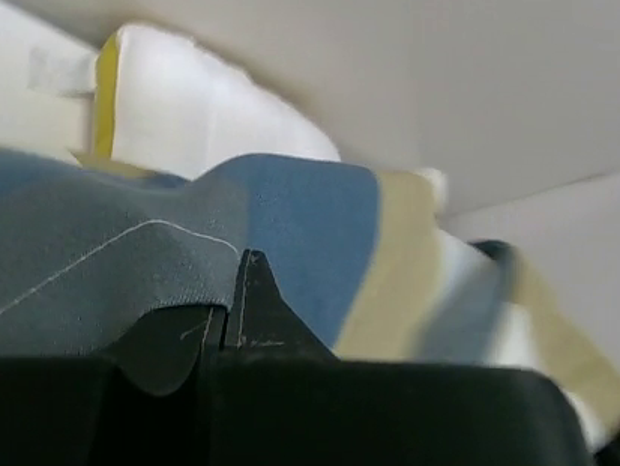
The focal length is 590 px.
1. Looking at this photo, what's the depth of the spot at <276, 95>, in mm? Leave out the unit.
750
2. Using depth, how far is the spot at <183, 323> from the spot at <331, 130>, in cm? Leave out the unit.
77
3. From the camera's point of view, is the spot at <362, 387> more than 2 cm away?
Yes
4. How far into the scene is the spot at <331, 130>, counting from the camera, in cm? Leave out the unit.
84
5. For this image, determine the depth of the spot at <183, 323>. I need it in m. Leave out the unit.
0.09
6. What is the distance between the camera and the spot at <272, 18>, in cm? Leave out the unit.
61
